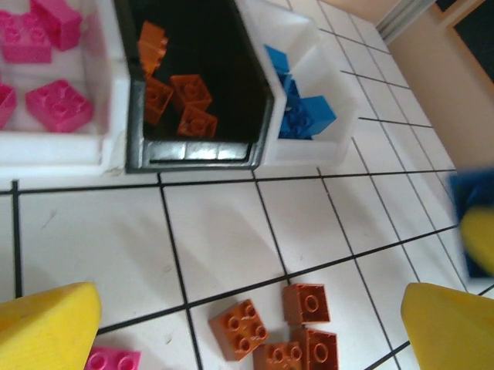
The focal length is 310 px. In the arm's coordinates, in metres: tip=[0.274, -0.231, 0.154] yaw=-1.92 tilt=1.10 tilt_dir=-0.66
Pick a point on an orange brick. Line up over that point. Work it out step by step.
Orange brick: at (239, 331)
Spot straight below the gripper: (134, 337)
Gap right in the picture ≈ 0.068 m
Gap up in the picture ≈ 0.006 m
Picture right, in the arm's axes = (cos(yaw), sin(yaw)) = (cos(-1.92), sin(-1.92)) = (-0.342, -0.940)
Picture up, in the arm's axes = (-sin(yaw), cos(yaw)) = (0.940, -0.342)
Move = gap right * picture right + gap up * picture up = 0.068 * (-0.342, -0.940) + 0.006 * (0.940, -0.342) = (-0.018, -0.066) m
Target = tip + move = (0.274, -0.231) + (-0.018, -0.066) = (0.256, -0.297) m
Distance to move = sqrt((-0.018)^2 + (-0.066)^2) = 0.068 m
Lined up before the move (within 0.02 m)? 0.068 >= 0.02, so no
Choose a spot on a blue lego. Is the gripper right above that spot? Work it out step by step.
Blue lego: at (279, 57)
Spot straight below the gripper: (134, 337)
Gap right in the picture ≈ 0.105 m
Gap up in the picture ≈ 0.313 m
Picture right, in the arm's axes = (cos(yaw), sin(yaw)) = (cos(-1.92), sin(-1.92)) = (-0.342, -0.940)
Picture up, in the arm's axes = (-sin(yaw), cos(yaw)) = (0.940, -0.342)
Move = gap right * picture right + gap up * picture up = 0.105 * (-0.342, -0.940) + 0.313 * (0.940, -0.342) = (0.258, -0.206) m
Target = tip + move = (0.274, -0.231) + (0.258, -0.206) = (0.532, -0.437) m
Distance to move = sqrt(0.258^2 + (-0.206)^2) = 0.330 m
Lined up (within 0.02 m)? 0.330 >= 0.02, so no
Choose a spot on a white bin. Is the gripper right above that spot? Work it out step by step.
White bin: at (290, 32)
Spot straight below the gripper: (134, 337)
Gap right in the picture ≈ 0.107 m
Gap up in the picture ≈ 0.333 m
Picture right, in the arm's axes = (cos(yaw), sin(yaw)) = (cos(-1.92), sin(-1.92)) = (-0.342, -0.940)
Picture up, in the arm's axes = (-sin(yaw), cos(yaw)) = (0.940, -0.342)
Move = gap right * picture right + gap up * picture up = 0.107 * (-0.342, -0.940) + 0.333 * (0.940, -0.342) = (0.276, -0.214) m
Target = tip + move = (0.274, -0.231) + (0.276, -0.214) = (0.550, -0.445) m
Distance to move = sqrt(0.276^2 + (-0.214)^2) = 0.349 m
Lined up (within 0.02 m)? 0.349 >= 0.02, so no
